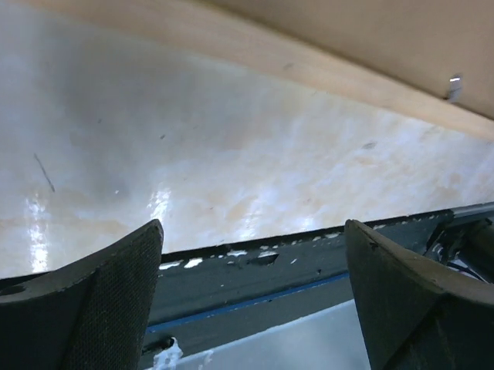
lens-to-brown backing board seen at x=422, y=40 distance (millimeters) = 191
lateral correction for the brown backing board seen at x=422, y=40 = right
